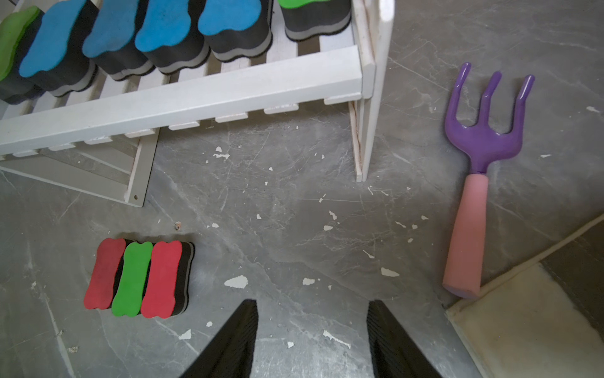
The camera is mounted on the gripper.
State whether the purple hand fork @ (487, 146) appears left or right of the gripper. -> right
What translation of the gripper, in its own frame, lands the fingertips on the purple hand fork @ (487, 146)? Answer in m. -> right by 0.177 m / up by 0.030 m / forward by 0.147 m
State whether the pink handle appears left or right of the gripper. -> right
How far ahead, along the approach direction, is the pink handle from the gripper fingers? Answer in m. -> 0.080 m
